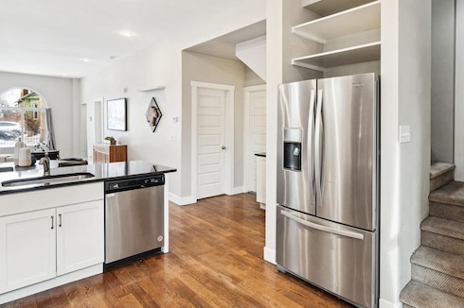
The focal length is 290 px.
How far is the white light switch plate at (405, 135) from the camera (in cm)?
209.8
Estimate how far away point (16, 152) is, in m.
3.223
